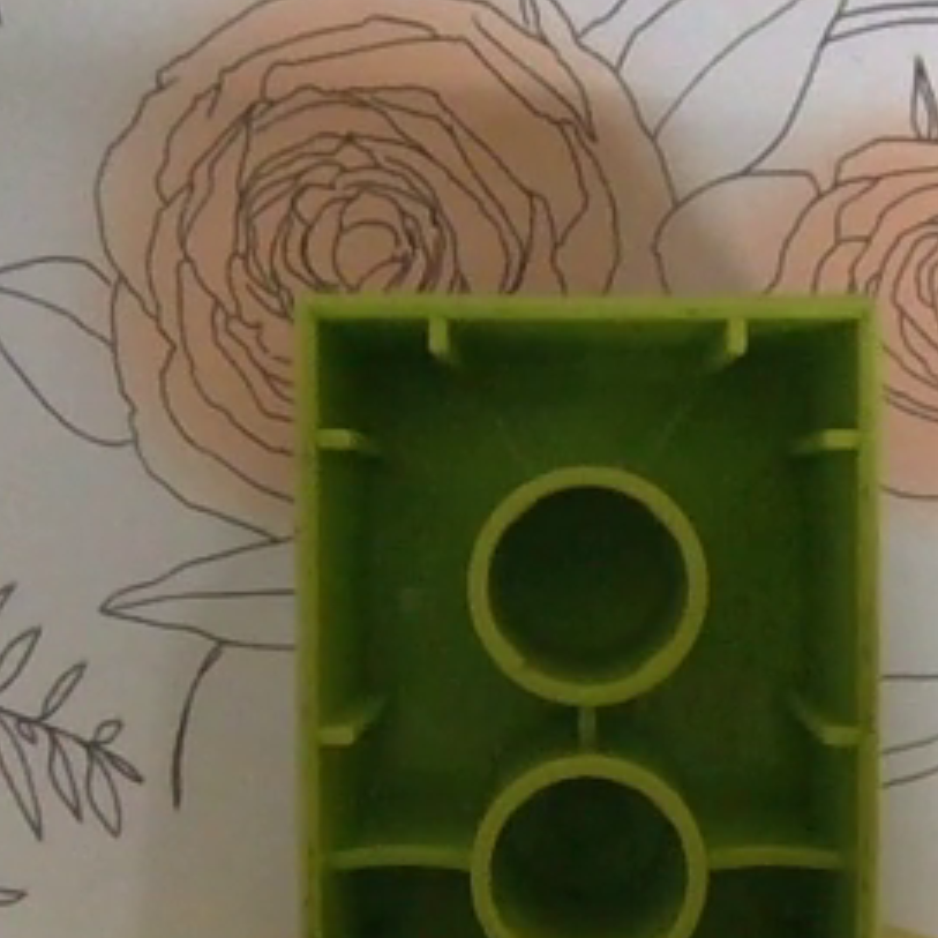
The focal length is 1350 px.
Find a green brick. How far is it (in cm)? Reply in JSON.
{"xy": [593, 631], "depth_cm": 8.5}
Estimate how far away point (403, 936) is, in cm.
8.4
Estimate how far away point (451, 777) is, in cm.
8.6
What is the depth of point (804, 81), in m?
0.097
